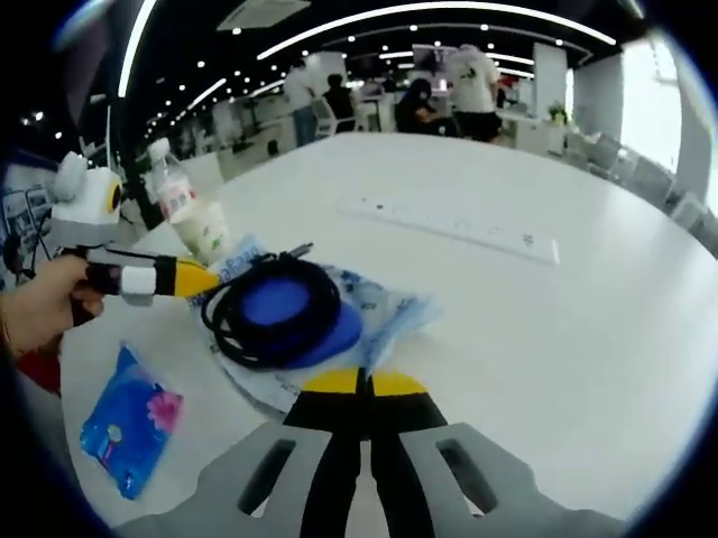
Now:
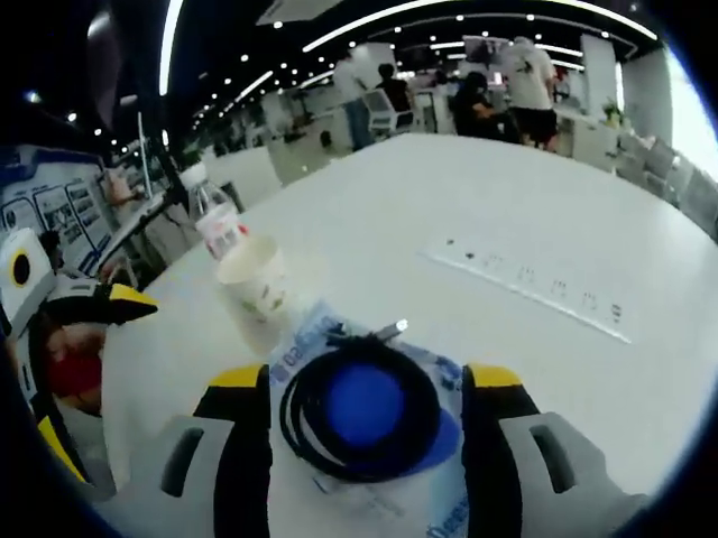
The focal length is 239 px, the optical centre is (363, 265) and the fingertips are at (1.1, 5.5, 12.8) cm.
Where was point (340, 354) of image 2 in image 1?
[258, 270]
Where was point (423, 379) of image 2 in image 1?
[327, 281]
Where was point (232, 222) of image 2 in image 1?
[185, 187]
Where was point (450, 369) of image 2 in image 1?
[353, 278]
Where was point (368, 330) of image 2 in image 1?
[283, 251]
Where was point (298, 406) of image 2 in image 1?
[223, 309]
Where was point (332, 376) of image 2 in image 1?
[252, 285]
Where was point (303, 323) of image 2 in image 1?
[234, 251]
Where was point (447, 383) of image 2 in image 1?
[349, 287]
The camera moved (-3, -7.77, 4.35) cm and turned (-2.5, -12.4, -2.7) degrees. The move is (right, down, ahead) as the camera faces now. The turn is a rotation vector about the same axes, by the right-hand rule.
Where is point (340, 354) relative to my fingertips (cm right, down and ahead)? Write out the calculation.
Match in image 1: (258, 270)
Lens distortion: small
Corrected for the turn = (258, 270) rotated by (2.5, 12.4, 2.7) degrees = (315, 256)
Disparity in y = 256 - 354 = -98 px
Pixels from centre = 256 - 265 = -9 px
Depth = (focal length * move down - pixels from centre * move ahead) / disparity = (239 * (-7.77) - (-9) * 4.35) / (-98) = (-1857.03 - (-39.15)) / (-98) = -1817.88 / (-98) = 18.5 cm
Right of the camera ≈ -1.9 cm
Down from the camera ≈ 7.4 cm
From the fingertips = (right, down, depth) - fingertips = (-1.9, 7.4, 18.5) - (1.1, 5.5, 12.8) = (-3.0, 1.9, 5.7) cm
Between the fingers? no
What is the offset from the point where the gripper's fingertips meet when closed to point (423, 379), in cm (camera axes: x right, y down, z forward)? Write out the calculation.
Match in image 1: (327, 281)
Lens distortion: too large to triangulate
Estimated depth ≈ 14.6 cm
Right of the camera ≈ 4.1 cm
Down from the camera ≈ 7.8 cm
From the fingertips = (right, down, depth) - fingertips = (4.1, 7.8, 14.6) - (1.1, 5.5, 12.8) = (3.0, 2.3, 1.8) cm
Between the fingers? no
